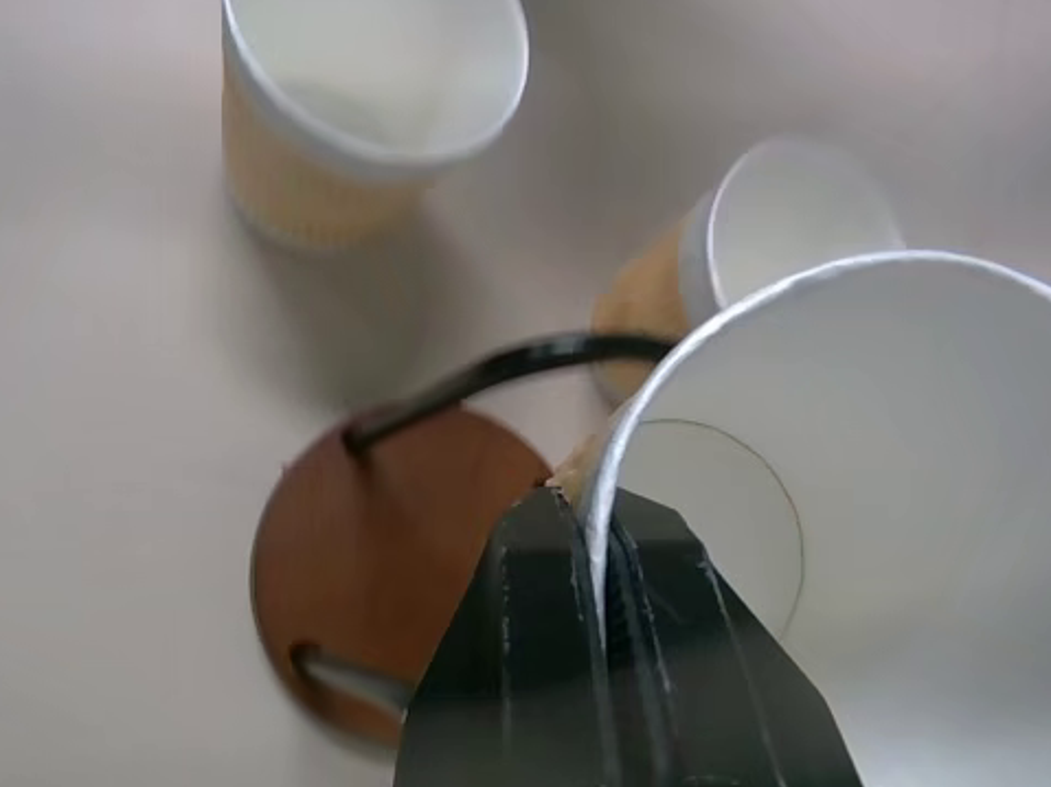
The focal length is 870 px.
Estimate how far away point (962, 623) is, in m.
0.128
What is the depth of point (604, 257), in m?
0.329
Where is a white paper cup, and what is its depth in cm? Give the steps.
Pixel: (431, 55)
Edges: (224, 77), (525, 77)
Size in pixels = 525 - 224 = 301 px
Physical size ≈ 7.5 cm
Distance from the camera = focal length * physical size / size in pixels = 870 * 7.5 / 301 = 21.7 cm
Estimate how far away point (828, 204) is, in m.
0.261
